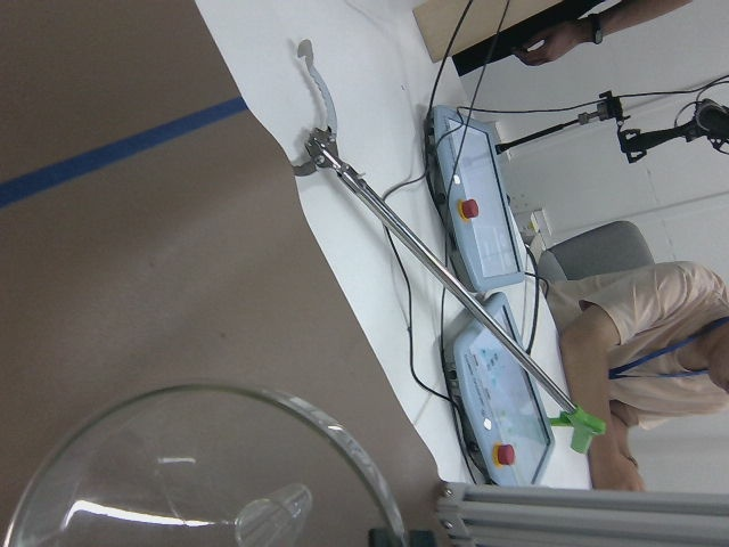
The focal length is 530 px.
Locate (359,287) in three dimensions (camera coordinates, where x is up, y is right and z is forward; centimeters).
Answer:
(-1.4, -0.6, 63.3)

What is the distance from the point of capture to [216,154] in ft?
1.222

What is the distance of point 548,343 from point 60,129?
3.315 ft

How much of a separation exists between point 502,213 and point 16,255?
0.814 metres

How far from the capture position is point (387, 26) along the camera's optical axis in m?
0.805

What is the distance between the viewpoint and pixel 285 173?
0.423 meters

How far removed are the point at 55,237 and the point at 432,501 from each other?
0.396 metres

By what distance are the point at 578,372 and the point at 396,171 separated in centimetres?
68.8

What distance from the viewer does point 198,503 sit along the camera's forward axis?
0.239m

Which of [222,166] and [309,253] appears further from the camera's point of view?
[309,253]

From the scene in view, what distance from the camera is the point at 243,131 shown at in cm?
39.8

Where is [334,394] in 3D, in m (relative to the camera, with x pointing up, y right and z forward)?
(-0.095, -0.024, 0.420)

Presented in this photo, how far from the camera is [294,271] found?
16.26 inches

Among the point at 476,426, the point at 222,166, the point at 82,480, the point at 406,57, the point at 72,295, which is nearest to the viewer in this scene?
the point at 82,480

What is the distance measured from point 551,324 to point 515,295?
0.205 meters

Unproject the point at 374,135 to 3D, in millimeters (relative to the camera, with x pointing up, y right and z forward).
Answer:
(195, 13, 731)

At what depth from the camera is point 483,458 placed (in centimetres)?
73.1

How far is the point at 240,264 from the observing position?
0.373 meters

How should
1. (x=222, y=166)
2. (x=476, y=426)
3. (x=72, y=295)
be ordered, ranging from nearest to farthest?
(x=72, y=295), (x=222, y=166), (x=476, y=426)

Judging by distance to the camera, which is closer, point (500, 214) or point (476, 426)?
point (476, 426)

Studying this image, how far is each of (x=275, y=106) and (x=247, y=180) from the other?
212 mm

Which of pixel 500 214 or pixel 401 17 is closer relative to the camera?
pixel 401 17

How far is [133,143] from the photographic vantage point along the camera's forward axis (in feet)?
1.067
